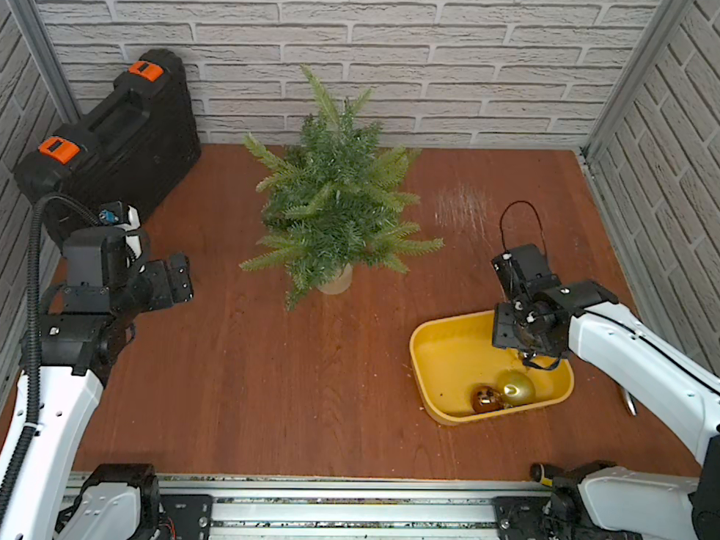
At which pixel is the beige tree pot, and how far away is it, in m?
(343, 281), 0.970 m
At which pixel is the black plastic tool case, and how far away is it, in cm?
(130, 145), 93.5 cm
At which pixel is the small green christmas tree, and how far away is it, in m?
(328, 207), 0.828 m
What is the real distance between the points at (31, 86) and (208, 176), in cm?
39.1
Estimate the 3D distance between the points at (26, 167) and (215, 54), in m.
0.436
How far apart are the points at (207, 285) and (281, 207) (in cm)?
24.9
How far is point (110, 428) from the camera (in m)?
0.841
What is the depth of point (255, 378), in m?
0.892
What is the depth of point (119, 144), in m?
0.919
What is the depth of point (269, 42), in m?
1.068
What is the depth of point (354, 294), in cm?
99.7
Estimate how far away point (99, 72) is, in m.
1.118
